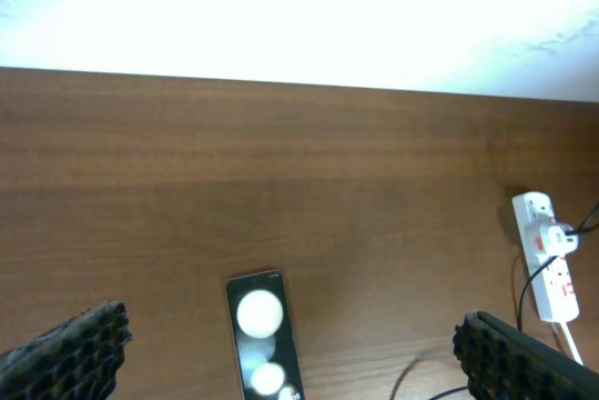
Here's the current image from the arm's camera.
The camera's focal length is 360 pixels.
Prompt: To center the gripper on the phone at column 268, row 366, go left or right?
Response: Left.

Prompt: If we only count the gripper's forward direction, how far is the phone from the fingertips?
Response: 22.4 centimeters.

Prompt: vertical offset of the phone from the tool axis in the tool frame?
Response: 28.9 centimeters down.

